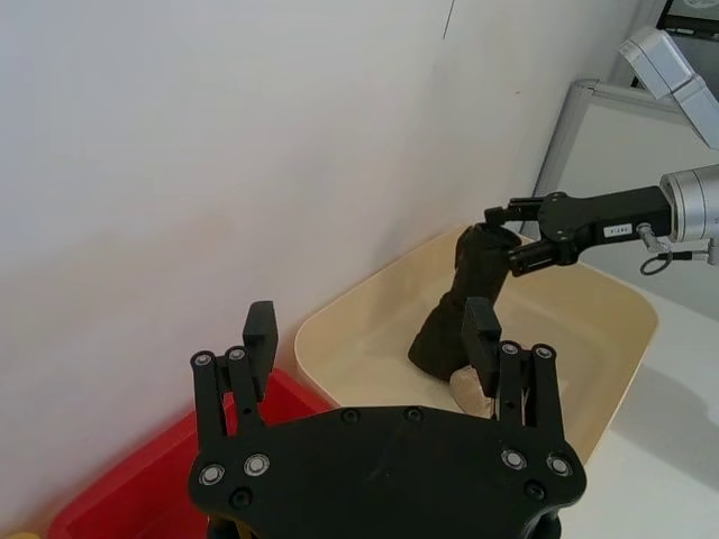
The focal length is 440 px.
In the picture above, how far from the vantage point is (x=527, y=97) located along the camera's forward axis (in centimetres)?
61.1

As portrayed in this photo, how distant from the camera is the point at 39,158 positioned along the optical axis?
0.194m

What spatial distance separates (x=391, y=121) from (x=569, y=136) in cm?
50.7

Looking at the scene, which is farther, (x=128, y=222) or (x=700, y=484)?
(x=700, y=484)

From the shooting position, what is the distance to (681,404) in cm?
55.8

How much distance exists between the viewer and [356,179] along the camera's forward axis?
1.285ft

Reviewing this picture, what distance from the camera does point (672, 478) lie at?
0.455 metres

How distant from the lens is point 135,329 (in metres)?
0.273

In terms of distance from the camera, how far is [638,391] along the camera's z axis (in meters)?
0.560

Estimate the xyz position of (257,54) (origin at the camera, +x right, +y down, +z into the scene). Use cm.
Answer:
(-5.9, -12.6, 25.6)

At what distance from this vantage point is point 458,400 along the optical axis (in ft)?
1.512

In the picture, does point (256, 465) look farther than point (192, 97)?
No

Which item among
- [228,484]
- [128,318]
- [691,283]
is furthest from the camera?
[691,283]

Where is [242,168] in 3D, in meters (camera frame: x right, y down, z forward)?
(-0.075, -0.066, 0.286)

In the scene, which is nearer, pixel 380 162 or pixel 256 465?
pixel 256 465

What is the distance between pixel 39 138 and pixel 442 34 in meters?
0.332

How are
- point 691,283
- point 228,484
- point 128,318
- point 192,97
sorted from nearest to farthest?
1. point 228,484
2. point 192,97
3. point 128,318
4. point 691,283

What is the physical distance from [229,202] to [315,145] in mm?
82

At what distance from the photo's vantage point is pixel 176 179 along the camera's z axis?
0.824 ft

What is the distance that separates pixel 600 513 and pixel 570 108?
24.48 inches

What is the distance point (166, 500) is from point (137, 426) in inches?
2.53

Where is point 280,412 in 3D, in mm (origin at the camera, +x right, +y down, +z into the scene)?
(-65, 119, 370)

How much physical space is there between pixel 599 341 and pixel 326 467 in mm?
575
